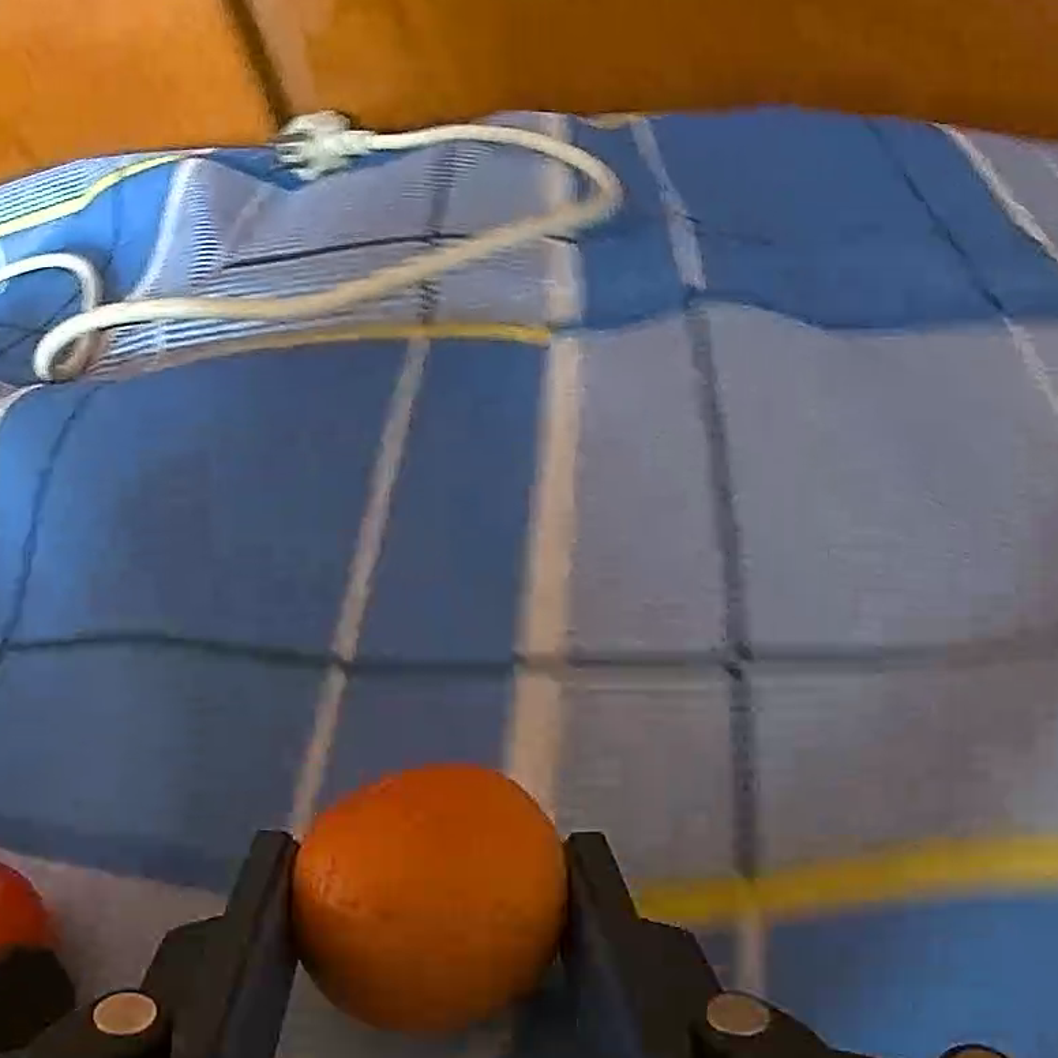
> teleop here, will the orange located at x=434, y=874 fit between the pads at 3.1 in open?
Yes.
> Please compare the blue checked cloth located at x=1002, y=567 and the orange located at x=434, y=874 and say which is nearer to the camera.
The orange.
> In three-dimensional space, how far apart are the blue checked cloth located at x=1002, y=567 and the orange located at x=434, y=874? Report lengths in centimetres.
13.1 cm.
